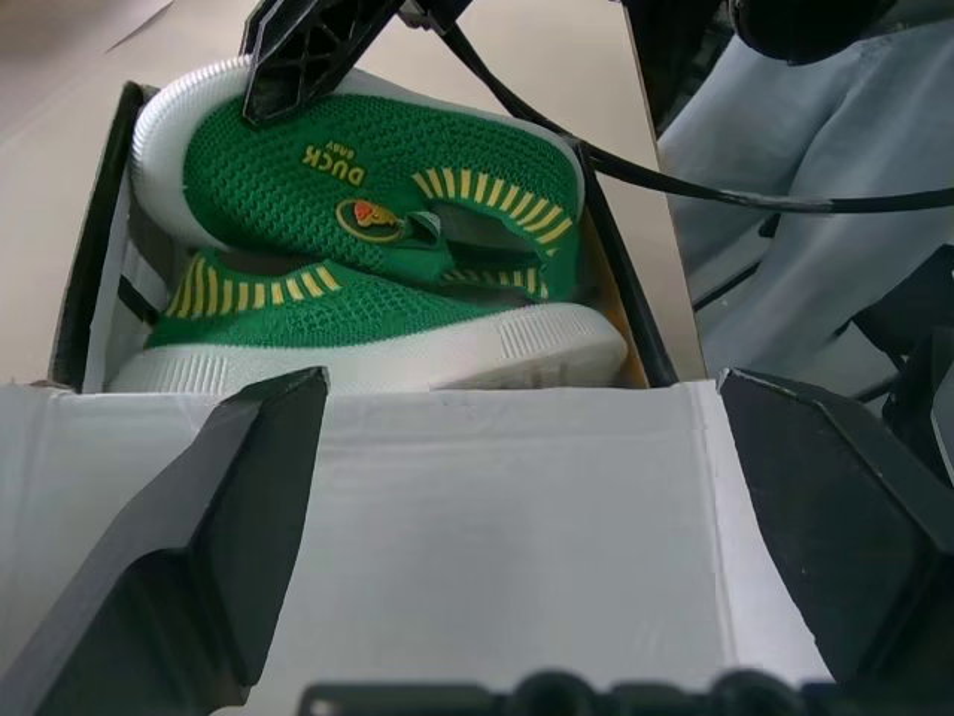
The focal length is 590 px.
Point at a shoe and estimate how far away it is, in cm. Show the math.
Pixel: (233, 328)
Edge pixels: (160, 320), (617, 333)
Apparent span = sqrt((617 - 160)^2 + (333 - 320)^2) = 457 px
Actual span: about 14.6 cm
Depth = focal length * actual span / apparent span = 590 * 14.6 / 457 = 18.8 cm
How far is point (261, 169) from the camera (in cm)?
19.3
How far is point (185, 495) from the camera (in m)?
0.064
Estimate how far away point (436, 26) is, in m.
0.220
